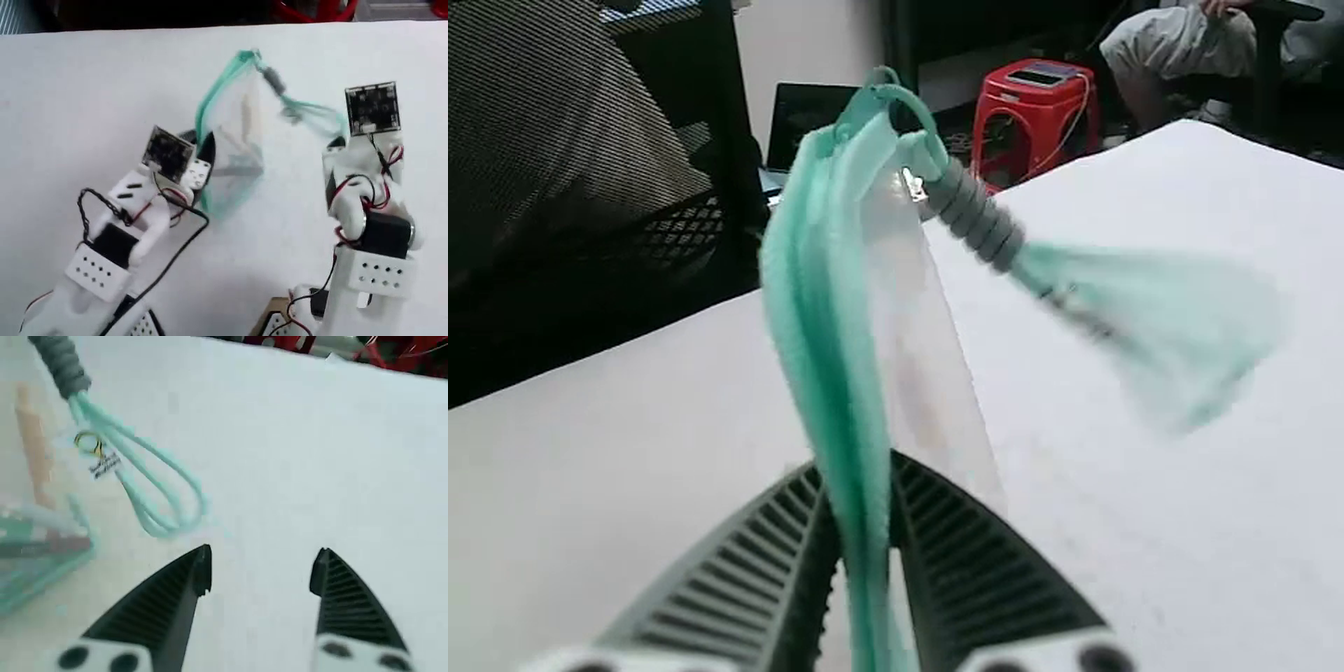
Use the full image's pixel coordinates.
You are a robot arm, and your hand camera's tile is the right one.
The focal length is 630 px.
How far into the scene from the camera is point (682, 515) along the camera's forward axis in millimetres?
337

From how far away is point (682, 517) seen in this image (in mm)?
337

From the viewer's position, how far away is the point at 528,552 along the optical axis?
0.331m

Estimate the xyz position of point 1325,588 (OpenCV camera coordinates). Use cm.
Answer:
(18.8, 11.0, 27.6)

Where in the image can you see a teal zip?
(826, 323)

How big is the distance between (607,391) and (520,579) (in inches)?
5.28

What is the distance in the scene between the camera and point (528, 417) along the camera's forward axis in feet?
1.350

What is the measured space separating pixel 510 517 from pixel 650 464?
0.252 feet

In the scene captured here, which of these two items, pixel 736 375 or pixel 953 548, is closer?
pixel 953 548

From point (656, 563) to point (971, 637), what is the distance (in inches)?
10.92

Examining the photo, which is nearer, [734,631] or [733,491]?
[734,631]

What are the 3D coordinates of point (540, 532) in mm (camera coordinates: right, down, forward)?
(-189, 104, 339)

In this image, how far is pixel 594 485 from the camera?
1.182 ft

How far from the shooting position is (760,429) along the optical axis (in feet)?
1.243

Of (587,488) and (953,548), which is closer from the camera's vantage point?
(953,548)

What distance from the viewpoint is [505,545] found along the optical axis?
0.335m

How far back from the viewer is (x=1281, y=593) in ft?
0.907

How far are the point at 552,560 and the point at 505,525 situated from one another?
0.043 meters
